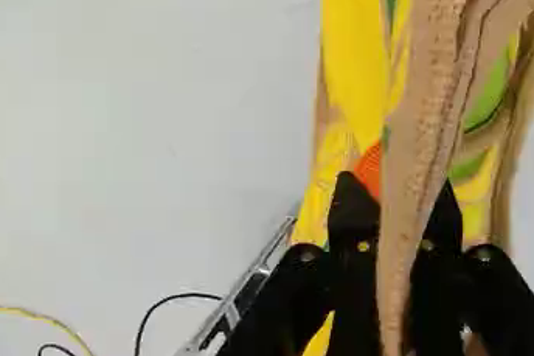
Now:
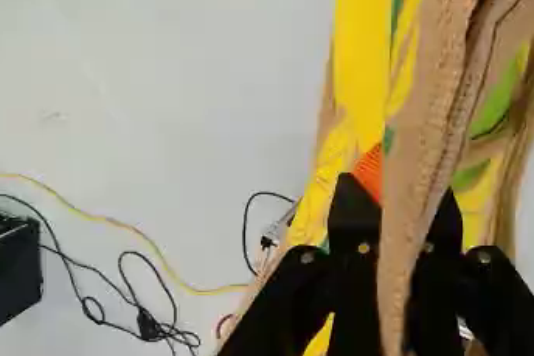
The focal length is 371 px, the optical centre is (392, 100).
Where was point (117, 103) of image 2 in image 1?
[11, 168]
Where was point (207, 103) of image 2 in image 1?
[121, 159]
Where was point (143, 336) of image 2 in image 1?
out of view
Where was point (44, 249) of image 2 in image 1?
out of view
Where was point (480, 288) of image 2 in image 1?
on the gripper
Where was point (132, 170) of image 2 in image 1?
[39, 248]
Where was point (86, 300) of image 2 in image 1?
out of view
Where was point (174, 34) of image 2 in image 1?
[71, 79]
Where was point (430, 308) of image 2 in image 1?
on the gripper
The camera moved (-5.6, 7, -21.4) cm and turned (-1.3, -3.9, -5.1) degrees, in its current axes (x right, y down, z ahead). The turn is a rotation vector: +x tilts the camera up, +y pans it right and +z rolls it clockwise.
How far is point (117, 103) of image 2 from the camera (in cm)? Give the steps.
In image 1: (11, 168)
Lens distortion: too large to triangulate
Depth by eye: about 143.0 cm
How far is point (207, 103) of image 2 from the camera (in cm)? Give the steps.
In image 1: (121, 159)
Lens distortion: small
Corrected for the turn = (121, 159) rotated by (1.3, 3.9, 5.1) degrees = (155, 126)
Disparity in x = 155 - 207 = -52 px
Pixels from centre = 155 - 392 = -237 px
Depth = (focal length * move right - pixels from centre * move ahead) / disparity = (371 * (-5.6) - (-237) * (-21.4)) / (-52) = (-2077.6 - 5071.8) / (-52) = -7149.4 / (-52) = 137.5 cm
